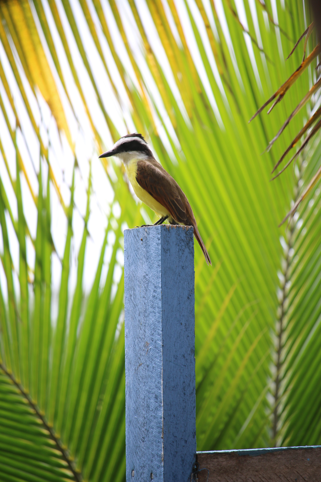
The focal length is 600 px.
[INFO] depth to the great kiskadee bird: 770 millimetres
